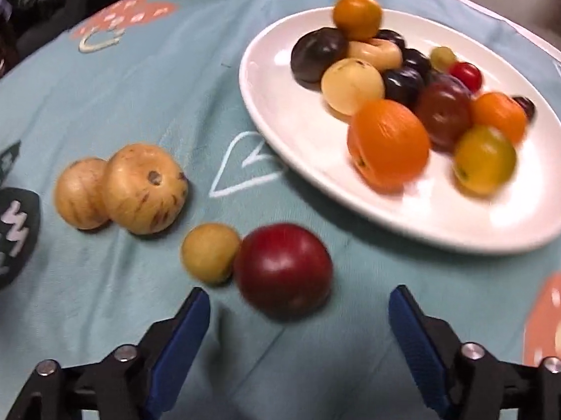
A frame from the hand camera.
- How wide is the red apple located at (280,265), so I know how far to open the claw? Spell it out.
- four centimetres
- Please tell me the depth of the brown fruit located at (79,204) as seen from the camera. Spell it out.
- thirteen centimetres
